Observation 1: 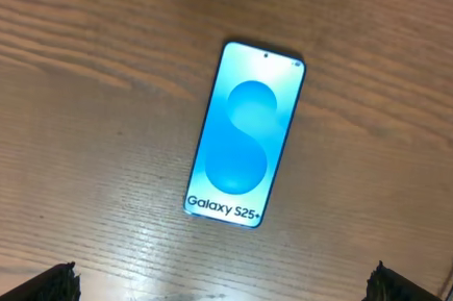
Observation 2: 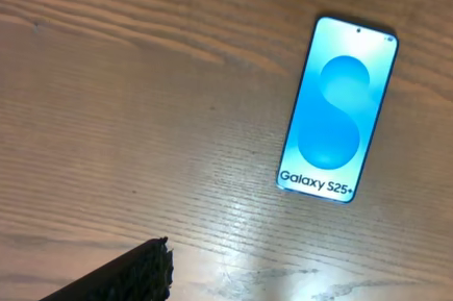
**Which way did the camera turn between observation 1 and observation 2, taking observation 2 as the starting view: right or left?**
Right.

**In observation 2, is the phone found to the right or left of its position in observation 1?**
Right.

